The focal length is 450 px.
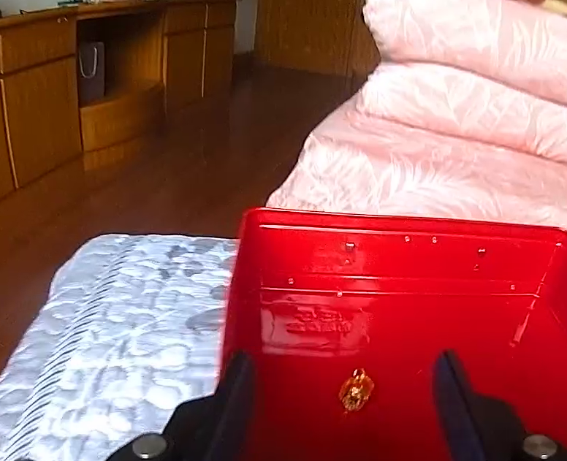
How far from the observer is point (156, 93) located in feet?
6.74

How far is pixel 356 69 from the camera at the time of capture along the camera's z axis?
370.9 centimetres

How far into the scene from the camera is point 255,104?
108.61 inches

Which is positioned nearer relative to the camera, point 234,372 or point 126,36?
point 234,372

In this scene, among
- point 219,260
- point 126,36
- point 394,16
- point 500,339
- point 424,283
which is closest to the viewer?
point 500,339

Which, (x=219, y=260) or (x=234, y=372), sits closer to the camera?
(x=234, y=372)

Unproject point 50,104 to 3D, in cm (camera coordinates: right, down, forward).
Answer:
(-88.6, -47.4, 147.8)

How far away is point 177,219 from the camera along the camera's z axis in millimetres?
1470

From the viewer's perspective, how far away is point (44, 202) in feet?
4.98

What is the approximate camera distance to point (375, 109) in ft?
2.98

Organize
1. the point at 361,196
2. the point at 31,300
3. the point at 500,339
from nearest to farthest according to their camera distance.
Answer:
the point at 500,339 < the point at 361,196 < the point at 31,300

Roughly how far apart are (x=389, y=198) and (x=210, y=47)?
213.5cm

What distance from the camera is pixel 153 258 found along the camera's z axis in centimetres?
35.7

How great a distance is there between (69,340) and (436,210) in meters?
0.60

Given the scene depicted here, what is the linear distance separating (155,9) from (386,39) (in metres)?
1.51

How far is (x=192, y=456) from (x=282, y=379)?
0.611 ft

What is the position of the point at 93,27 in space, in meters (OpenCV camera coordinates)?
(-0.873, -0.901, 1.736)

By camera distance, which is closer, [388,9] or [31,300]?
[388,9]

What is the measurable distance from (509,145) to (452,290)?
2.117 ft

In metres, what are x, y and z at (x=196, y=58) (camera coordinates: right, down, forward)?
(-0.514, -0.967, 2.391)

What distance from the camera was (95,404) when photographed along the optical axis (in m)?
0.23

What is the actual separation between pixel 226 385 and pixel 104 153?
1921mm

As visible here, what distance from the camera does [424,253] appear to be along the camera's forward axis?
0.31 meters
